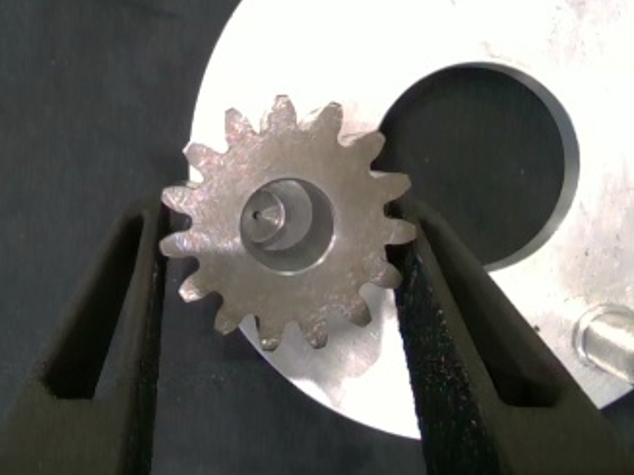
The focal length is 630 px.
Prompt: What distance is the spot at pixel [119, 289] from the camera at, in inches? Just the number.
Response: 3.6

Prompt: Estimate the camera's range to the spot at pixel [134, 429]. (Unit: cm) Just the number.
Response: 7.2

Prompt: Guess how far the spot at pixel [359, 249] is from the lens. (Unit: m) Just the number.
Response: 0.108

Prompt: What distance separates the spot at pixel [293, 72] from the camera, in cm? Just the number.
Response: 14.7

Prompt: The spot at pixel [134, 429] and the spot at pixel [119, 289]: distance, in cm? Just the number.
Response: 2.7

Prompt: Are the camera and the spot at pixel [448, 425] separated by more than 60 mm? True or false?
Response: True.

